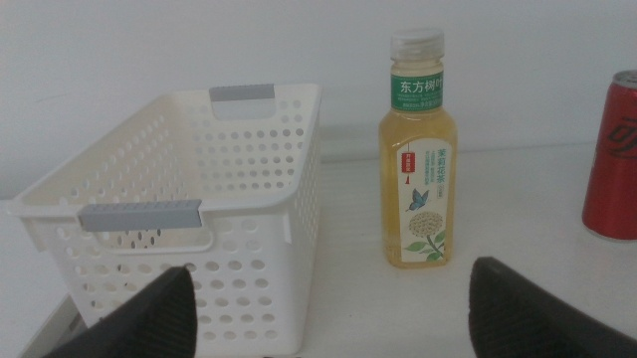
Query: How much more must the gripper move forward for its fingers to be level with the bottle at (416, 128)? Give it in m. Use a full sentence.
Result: The forward distance from the fingertips along the tool axis to the bottle at (416, 128) is 0.240 m.
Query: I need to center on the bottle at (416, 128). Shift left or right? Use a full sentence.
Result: To line up with the bottle at (416, 128), the gripper must shift right.
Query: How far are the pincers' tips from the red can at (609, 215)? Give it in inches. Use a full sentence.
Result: The gap from the gripper tips to the red can at (609, 215) is around 15.2 in.
